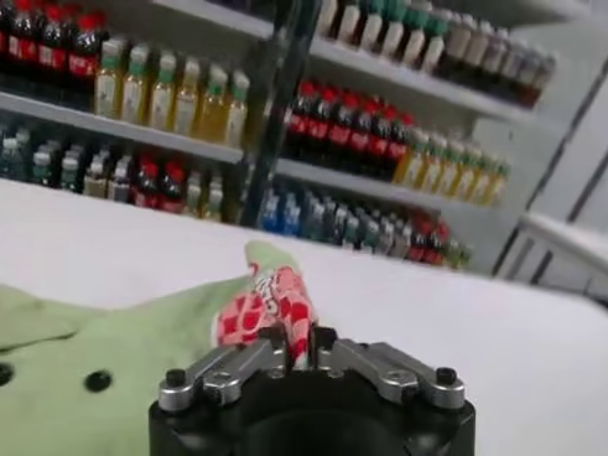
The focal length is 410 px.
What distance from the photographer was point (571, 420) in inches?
16.79

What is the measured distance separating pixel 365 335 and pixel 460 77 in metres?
1.200

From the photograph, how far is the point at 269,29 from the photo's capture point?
43.57 inches

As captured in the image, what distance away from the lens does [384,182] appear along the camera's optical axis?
4.697 ft

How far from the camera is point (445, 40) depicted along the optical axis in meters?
1.300

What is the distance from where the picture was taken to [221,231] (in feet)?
1.786

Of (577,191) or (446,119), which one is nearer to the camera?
(446,119)

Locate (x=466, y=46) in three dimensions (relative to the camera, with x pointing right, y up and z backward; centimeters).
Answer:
(50.9, 57.0, -131.5)

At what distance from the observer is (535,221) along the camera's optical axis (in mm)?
1378

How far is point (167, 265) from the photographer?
43.0 centimetres

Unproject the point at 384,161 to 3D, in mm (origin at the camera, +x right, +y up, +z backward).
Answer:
(271, 224, -1407)

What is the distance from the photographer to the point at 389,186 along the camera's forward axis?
139.9 cm

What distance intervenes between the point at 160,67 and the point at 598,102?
90.27 inches

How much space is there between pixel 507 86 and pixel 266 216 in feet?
3.034

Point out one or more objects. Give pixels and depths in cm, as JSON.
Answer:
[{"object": "green cloth", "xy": [63, 361], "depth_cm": 27.6}]

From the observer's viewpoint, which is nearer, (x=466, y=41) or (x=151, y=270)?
(x=151, y=270)

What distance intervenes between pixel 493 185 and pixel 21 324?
156.1 cm

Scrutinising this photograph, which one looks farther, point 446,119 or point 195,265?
point 446,119
